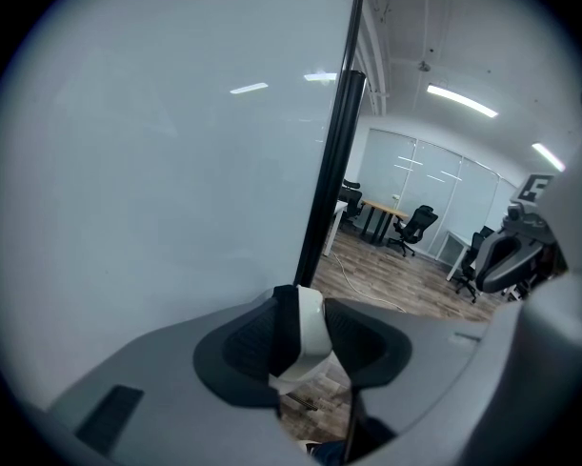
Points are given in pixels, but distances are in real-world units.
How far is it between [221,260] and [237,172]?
42 mm

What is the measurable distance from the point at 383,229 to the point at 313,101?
338.3cm

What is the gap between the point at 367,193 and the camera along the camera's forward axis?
3122 millimetres

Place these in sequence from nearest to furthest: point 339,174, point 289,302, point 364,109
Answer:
point 289,302 → point 339,174 → point 364,109

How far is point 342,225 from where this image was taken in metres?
3.229

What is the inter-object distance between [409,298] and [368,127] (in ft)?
11.728

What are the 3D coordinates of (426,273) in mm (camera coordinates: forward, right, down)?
(1927, 2395, 750)

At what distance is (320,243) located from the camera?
17.6 cm

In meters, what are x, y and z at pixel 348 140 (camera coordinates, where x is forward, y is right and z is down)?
(0.123, 0.057, -0.093)

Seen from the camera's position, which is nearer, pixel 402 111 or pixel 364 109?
pixel 402 111

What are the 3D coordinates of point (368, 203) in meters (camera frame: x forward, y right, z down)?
(2.481, 1.457, -0.557)

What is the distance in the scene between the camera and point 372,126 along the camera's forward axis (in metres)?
2.594

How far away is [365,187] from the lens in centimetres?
310.6

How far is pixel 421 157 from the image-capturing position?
2.228 m

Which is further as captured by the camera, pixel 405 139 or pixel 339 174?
pixel 405 139

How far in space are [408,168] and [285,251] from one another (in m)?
3.775

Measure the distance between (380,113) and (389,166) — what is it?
4.215ft

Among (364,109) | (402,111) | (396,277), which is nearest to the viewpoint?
(396,277)

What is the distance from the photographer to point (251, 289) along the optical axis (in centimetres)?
9.9

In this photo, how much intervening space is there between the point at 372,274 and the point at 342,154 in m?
2.035

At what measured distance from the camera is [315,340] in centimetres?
8.5

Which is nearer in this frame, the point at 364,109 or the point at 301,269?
the point at 301,269

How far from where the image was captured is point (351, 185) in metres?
2.676
